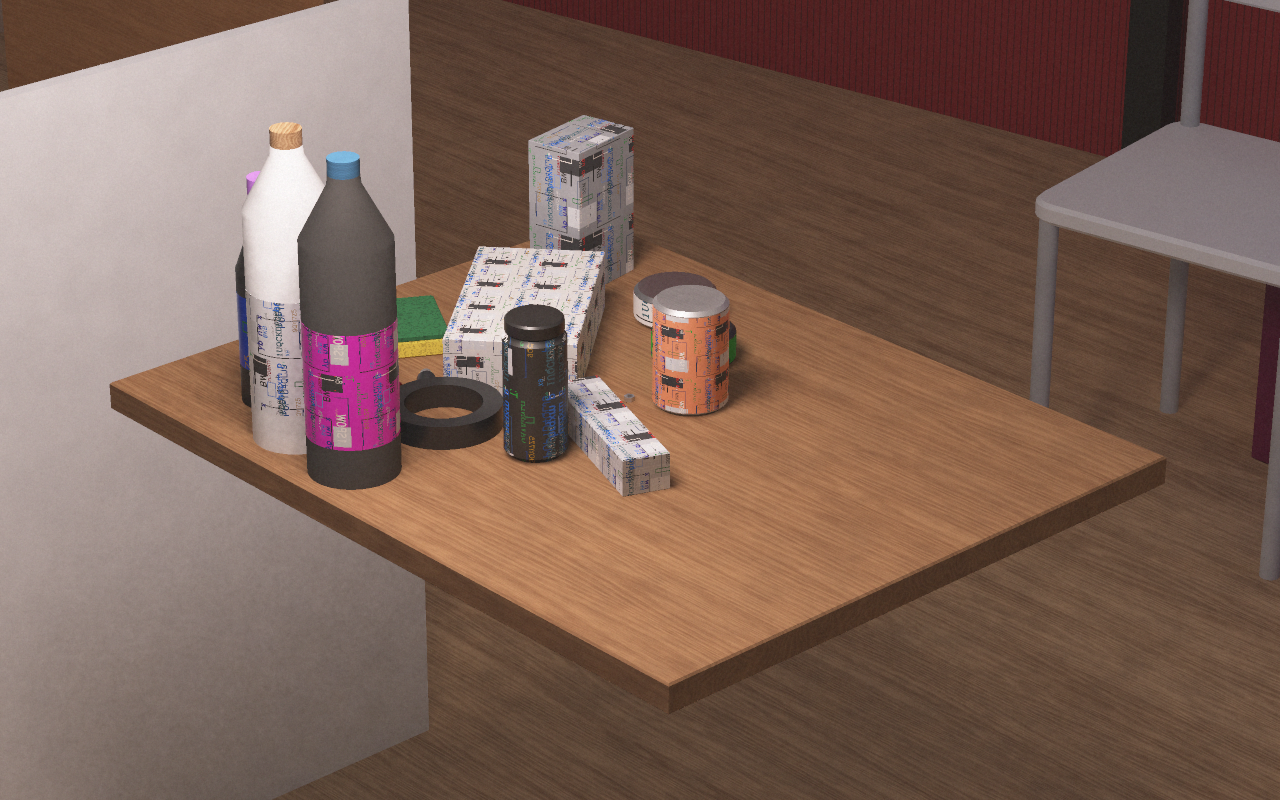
**Question:** Please report the distance between the lens and the jar at column 535, row 383.
(A) 6.18m
(B) 3.19m
(C) 11.97m
(D) 1.64m
**Answer:** (B)

**Question:** Please report the distance between the lens and the box at column 615, row 438.
(A) 3.19m
(B) 1.64m
**Answer:** (A)

**Question:** Please report the distance between the lens and the can at column 690, row 350.
(A) 9.51m
(B) 3.29m
(C) 5.59m
(D) 16.18m
**Answer:** (B)

**Question:** Please report the distance between the lens and the surface at column 701, row 255.
(A) 2.80m
(B) 5.75m
**Answer:** (B)

**Question:** Please report the distance between the lens and the sponge at column 419, row 327.
(A) 5.40m
(B) 3.45m
**Answer:** (B)

**Question:** Please report the distance between the lens and the surface at column 605, row 248.
(A) 3.59m
(B) 7.27m
**Answer:** (A)

**Question:** Measure the can at column 690, row 350 to the jar at column 535, row 383, straight line.
(A) 0.10m
(B) 0.03m
(C) 0.18m
(D) 0.06m
**Answer:** (C)

**Question:** For this image, determine the depth of the surface at column 311, row 352.
(A) 2.00m
(B) 1.28m
(C) 4.90m
(D) 3.13m
**Answer:** (D)

